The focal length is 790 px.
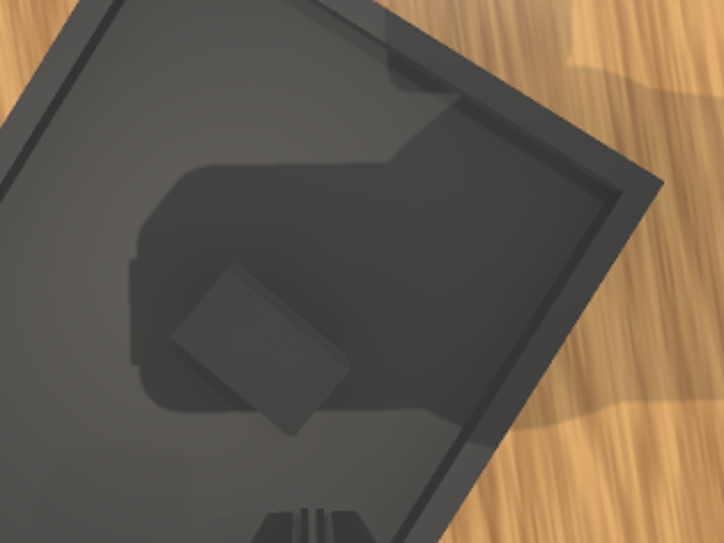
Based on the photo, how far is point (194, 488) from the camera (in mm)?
209

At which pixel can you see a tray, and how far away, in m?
(60,279), 0.200 m

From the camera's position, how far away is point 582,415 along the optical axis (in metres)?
0.22

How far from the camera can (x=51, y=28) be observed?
0.636ft

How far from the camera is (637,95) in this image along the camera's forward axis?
0.674 feet

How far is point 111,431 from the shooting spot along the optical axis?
0.21 meters

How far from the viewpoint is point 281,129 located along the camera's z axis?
19.8cm

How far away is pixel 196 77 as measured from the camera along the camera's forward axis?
0.20m
